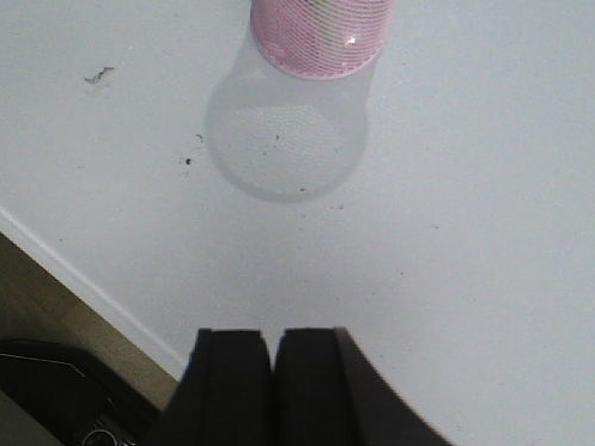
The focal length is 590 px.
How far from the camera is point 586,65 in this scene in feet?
1.185

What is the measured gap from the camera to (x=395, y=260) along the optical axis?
0.317m

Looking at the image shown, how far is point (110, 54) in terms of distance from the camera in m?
0.340

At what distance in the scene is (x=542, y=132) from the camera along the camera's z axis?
0.346 meters

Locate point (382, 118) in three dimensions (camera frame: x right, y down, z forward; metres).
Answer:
(0.049, -0.060, 0.341)

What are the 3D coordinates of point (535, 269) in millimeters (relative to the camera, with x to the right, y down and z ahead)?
(125, 25, 321)

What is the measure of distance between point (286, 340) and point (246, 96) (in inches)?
9.74

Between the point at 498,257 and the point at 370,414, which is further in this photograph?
the point at 498,257

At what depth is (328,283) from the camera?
0.311 metres

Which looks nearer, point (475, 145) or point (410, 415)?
point (410, 415)

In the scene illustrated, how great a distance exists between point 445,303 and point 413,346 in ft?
0.094

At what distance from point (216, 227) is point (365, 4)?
13.5 cm

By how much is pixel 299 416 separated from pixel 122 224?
0.241 m

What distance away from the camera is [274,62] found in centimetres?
34.3

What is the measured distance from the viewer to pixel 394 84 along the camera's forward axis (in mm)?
348

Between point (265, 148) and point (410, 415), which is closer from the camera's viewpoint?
point (410, 415)

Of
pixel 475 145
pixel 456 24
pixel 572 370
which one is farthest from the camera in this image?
pixel 456 24

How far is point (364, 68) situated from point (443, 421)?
198 millimetres

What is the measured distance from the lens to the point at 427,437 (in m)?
0.085

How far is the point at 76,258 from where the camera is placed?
30.4 centimetres

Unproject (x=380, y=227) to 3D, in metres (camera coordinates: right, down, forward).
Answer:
(0.044, 0.003, 0.322)

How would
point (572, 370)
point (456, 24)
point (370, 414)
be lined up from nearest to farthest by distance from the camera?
point (370, 414), point (572, 370), point (456, 24)
